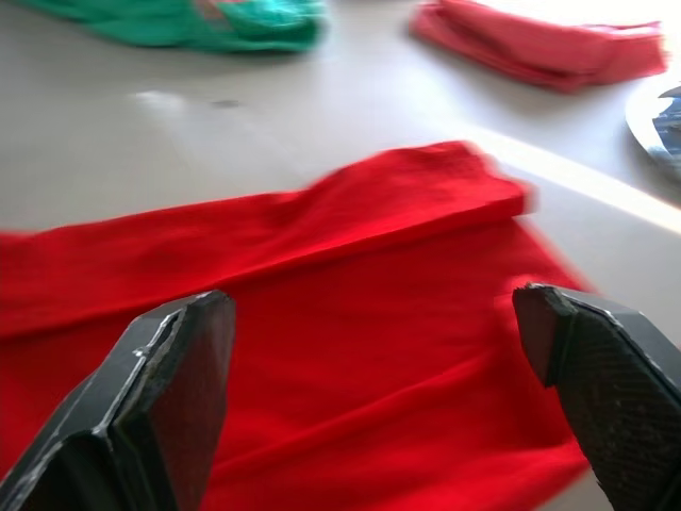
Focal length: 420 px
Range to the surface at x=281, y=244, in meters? approx. 0.191 m
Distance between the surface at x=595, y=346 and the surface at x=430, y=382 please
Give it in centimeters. approx. 9.0 cm
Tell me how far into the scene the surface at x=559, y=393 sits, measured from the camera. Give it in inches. approx. 3.4 in
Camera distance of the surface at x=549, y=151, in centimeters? approx. 26.1 cm
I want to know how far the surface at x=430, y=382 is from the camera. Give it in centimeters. approx. 15.6 cm
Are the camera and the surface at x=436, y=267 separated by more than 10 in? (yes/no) no
